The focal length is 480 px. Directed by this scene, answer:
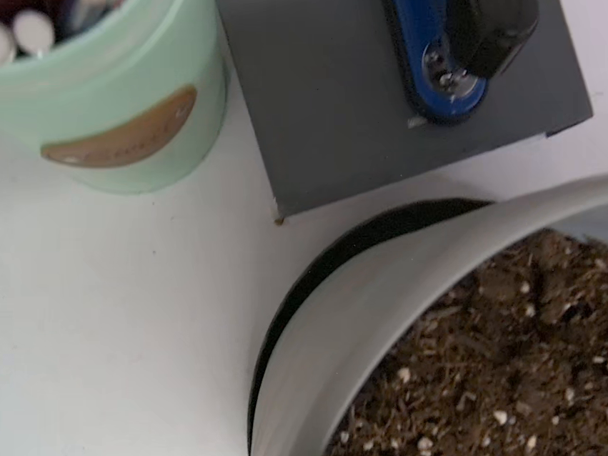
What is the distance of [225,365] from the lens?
0.836 feet

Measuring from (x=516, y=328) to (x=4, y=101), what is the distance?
170 millimetres

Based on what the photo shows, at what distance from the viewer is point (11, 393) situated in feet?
0.795

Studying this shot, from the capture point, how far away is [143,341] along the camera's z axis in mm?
251

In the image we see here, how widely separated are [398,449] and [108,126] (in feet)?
0.461

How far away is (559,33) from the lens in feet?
0.829

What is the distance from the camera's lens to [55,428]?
9.57 inches

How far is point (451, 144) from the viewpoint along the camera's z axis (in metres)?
0.239

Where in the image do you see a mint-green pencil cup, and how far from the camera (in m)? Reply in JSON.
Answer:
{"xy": [107, 121], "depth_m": 0.154}

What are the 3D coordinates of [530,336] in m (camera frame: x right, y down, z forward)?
(0.082, 0.037, 0.172)

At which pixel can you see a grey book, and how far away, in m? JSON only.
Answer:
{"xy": [332, 101], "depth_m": 0.233}

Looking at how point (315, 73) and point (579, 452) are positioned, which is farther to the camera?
point (315, 73)

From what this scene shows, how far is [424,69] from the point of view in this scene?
0.761ft

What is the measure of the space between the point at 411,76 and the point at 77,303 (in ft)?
0.653

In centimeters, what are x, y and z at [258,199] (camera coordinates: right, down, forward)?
(-2.5, -1.3, 26.5)

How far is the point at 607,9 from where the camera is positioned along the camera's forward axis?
30.0 centimetres

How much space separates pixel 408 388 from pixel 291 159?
112 mm

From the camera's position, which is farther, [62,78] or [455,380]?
[455,380]

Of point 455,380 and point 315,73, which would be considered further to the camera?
point 315,73
